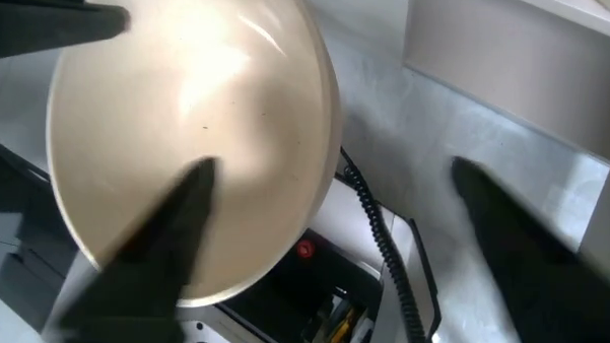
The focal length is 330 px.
From the lens, the spot at x=567, y=132 is about 52.6cm away.
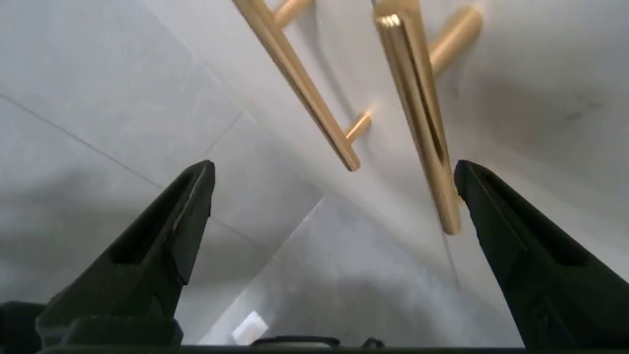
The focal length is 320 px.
From the lens, the spot at x=421, y=304 is about 65.0cm away.
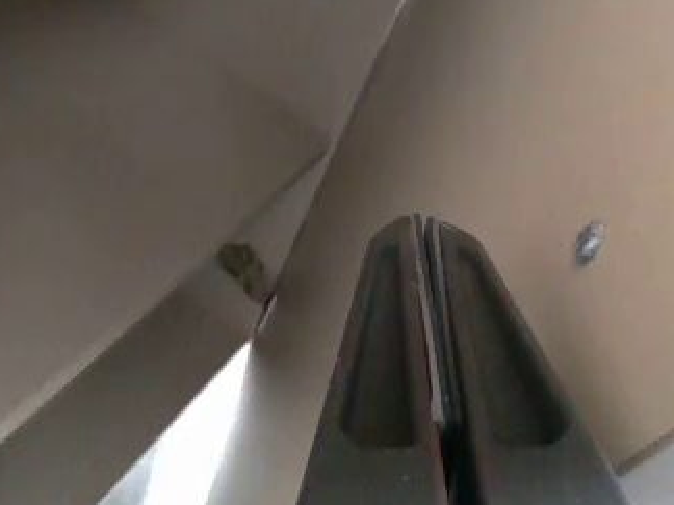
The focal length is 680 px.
From the lens, the spot at x=115, y=86 is about 48.0cm away.
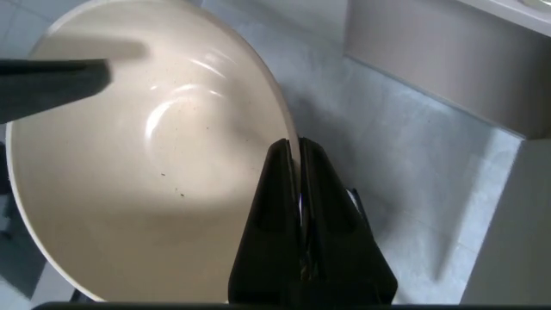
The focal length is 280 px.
From the lens, the spot at x=504, y=98 is about 51.8cm away.
